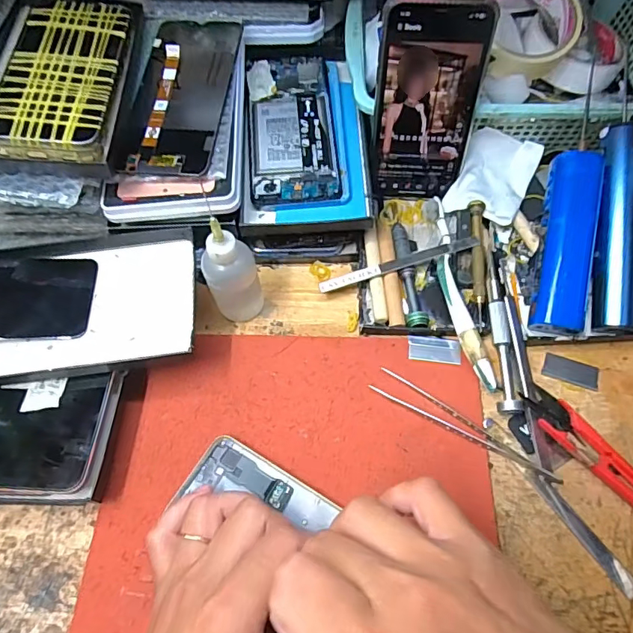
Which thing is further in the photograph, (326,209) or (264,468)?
(326,209)

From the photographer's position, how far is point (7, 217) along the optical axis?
0.364 meters

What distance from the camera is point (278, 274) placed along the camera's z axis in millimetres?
406

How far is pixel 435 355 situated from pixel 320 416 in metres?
0.096

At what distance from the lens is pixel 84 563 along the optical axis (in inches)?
12.09

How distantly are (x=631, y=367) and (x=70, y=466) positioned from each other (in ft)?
1.269

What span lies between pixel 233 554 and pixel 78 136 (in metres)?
0.281

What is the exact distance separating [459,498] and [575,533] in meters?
0.075

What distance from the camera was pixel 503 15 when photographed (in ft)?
1.452

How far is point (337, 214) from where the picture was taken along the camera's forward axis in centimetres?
38.3

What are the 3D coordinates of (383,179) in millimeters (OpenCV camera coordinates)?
(56, -115, 414)

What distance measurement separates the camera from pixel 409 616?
0.172 m

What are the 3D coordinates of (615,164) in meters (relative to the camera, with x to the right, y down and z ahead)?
(0.220, -0.112, 0.361)

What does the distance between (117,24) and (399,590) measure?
1.380ft

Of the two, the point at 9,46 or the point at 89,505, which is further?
the point at 9,46

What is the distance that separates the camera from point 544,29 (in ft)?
1.434

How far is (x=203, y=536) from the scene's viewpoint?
26.7 cm

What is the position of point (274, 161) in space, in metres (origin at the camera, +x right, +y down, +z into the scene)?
(-0.033, -0.123, 0.390)

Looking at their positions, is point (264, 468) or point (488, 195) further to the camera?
point (488, 195)

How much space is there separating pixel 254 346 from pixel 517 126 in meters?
0.278

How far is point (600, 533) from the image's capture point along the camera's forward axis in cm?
30.7
